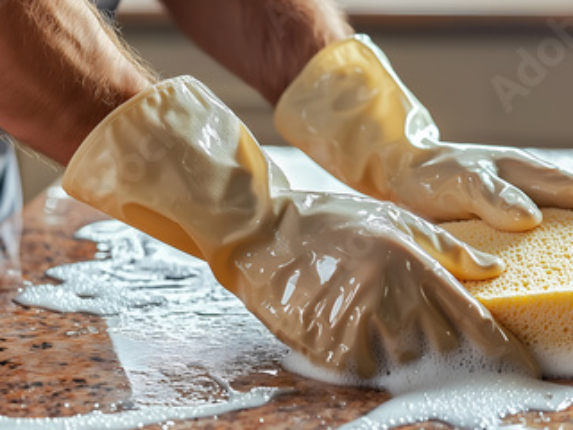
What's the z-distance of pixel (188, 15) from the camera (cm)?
Pixel (188, 15) sits about 113.0 cm away.

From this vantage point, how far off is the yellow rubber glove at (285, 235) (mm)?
That's 801 mm.

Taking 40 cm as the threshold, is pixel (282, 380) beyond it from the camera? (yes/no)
yes

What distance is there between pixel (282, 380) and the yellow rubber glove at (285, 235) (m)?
~0.074 m

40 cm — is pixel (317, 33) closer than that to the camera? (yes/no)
no

